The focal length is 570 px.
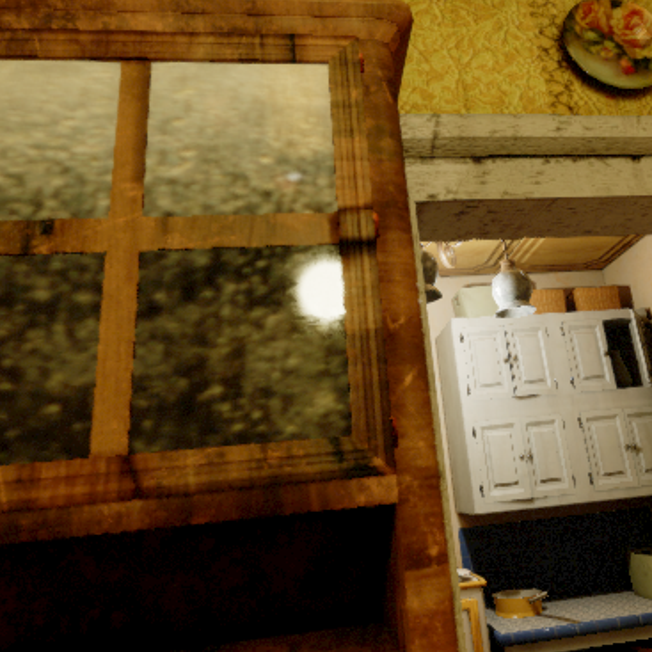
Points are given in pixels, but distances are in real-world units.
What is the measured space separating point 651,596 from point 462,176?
302 centimetres

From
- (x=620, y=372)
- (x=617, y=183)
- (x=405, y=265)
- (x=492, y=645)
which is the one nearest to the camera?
(x=405, y=265)

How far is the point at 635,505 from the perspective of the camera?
11.7 ft

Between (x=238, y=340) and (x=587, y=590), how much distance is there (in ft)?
11.8

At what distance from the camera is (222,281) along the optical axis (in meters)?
0.70

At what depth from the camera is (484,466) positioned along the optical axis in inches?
124

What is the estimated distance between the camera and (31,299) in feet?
2.28

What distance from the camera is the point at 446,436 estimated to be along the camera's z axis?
3.69 m

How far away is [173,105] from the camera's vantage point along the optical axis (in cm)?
77

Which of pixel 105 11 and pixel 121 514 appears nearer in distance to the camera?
pixel 121 514

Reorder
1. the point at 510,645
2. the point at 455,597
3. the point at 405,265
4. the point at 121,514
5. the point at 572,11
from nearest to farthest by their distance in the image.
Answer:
the point at 121,514, the point at 405,265, the point at 455,597, the point at 572,11, the point at 510,645

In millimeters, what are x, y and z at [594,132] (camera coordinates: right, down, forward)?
(618, -445, 1208)

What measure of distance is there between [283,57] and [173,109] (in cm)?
17

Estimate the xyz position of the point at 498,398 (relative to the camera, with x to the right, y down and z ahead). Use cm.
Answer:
(103, 42, 327)

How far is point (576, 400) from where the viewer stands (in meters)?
3.27

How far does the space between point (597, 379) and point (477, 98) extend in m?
2.53

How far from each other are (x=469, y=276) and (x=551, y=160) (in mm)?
2807

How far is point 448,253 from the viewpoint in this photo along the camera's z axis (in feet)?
9.51

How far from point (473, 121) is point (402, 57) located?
395 mm

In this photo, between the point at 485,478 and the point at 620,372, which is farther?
the point at 620,372

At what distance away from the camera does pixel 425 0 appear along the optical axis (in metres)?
1.40

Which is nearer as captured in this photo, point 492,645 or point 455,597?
point 455,597

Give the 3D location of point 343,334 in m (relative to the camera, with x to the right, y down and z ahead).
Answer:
(0.03, 0.01, 0.68)
